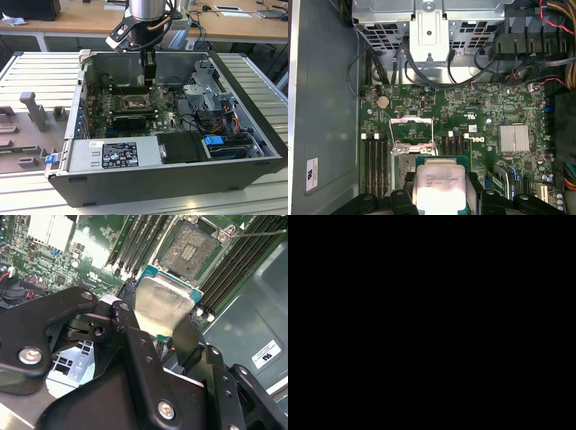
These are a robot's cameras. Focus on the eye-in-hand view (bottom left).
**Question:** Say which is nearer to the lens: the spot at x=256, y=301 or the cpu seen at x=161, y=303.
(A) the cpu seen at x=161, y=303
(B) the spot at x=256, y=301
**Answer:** (A) the cpu seen at x=161, y=303

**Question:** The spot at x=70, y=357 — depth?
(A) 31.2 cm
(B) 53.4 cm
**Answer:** (A) 31.2 cm

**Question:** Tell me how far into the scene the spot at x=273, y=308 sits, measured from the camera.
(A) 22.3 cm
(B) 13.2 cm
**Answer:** (A) 22.3 cm

